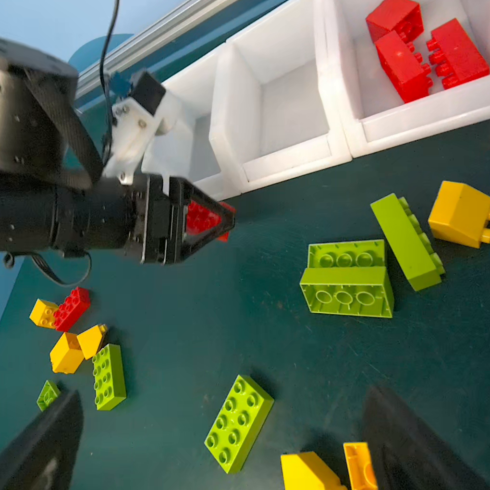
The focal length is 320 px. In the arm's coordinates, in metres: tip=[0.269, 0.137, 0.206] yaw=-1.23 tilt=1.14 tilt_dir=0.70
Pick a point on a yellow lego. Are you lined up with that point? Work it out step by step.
Yellow lego: at (462, 209)
Where the gripper would land if lowered straight down: (382, 436)
Gap right in the image ≈ 0.091 m
Gap up in the image ≈ 0.127 m
Image right, in the arm's axes = (cos(yaw), sin(yaw)) = (cos(-1.23), sin(-1.23)) = (0.334, -0.942)
Image up, in the arm's axes = (-sin(yaw), cos(yaw)) = (0.942, 0.334)
Move = gap right · image right + gap up · image up = 0.091 · (0.334, -0.942) + 0.127 · (0.942, 0.334) = (0.150, -0.043) m
Goal = tip + move = (0.269, 0.137) + (0.150, -0.043) = (0.419, 0.094) m
Length of the move = √(0.150² + (-0.043)²) = 0.156 m
Lined up (within 0.02 m)? 0.156 ≥ 0.02, so no
